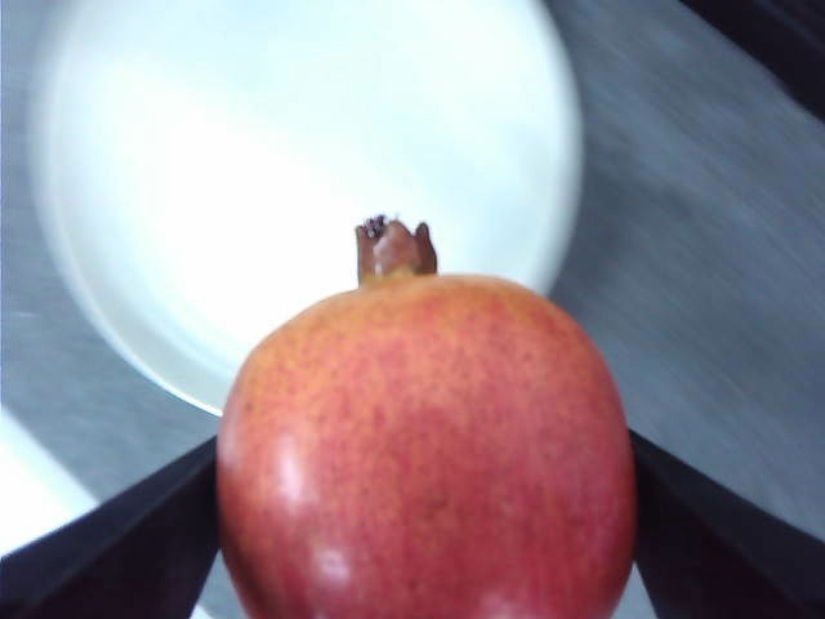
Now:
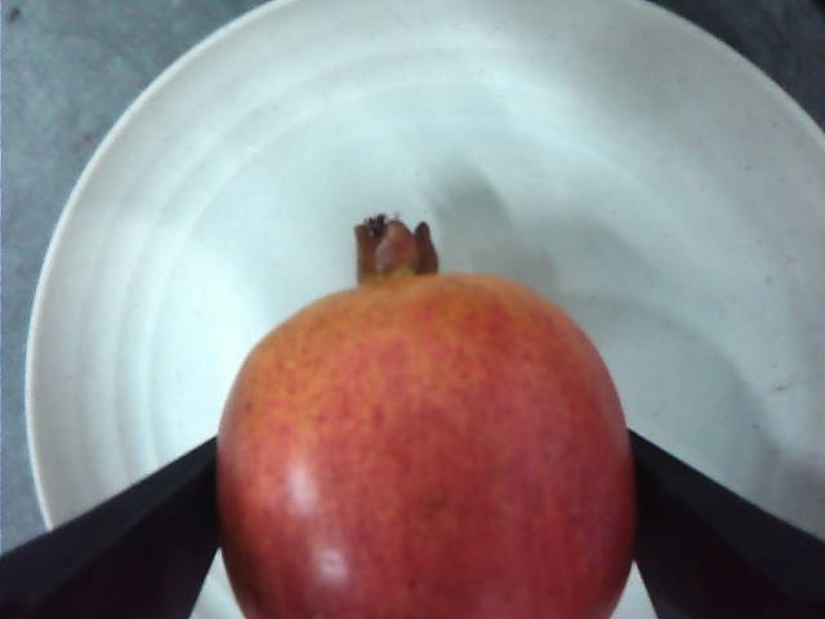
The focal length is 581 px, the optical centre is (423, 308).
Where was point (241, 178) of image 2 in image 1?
[169, 45]
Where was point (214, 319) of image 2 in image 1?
[166, 143]
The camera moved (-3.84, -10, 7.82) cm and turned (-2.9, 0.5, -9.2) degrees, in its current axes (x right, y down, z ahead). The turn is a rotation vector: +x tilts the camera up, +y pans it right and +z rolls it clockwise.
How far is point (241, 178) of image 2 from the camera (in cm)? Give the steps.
In image 1: (169, 45)
Lens distortion: small
With the camera's turn undone = (169, 45) rotated by (2.9, -0.5, 9.2) degrees = (205, -31)
Shift in y = -31 - 178 = -209 px
Pixels from centre = -31 - 308 = -339 px
Depth = (focal length * move down - pixels from centre * move ahead) / shift = (581 * (-10) - (-339) * 7.82) / (-209) = (-5810 - (-2650.98)) / (-209) = -3159.02 / (-209) = 15.1 cm
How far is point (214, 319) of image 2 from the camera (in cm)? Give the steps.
In image 1: (166, 143)
Lens distortion: small
With the camera's turn undone = (166, 143) rotated by (2.9, -0.5, 9.2) degrees = (188, 70)
Shift in y = 70 - 319 = -249 px
Pixels from centre = 70 - 308 = -238 px
Depth = (focal length * move down - pixels from centre * move ahead) / shift = (581 * (-10) - (-238) * 7.82) / (-249) = (-5810 - (-1861.16)) / (-249) = -3948.84 / (-249) = 15.9 cm
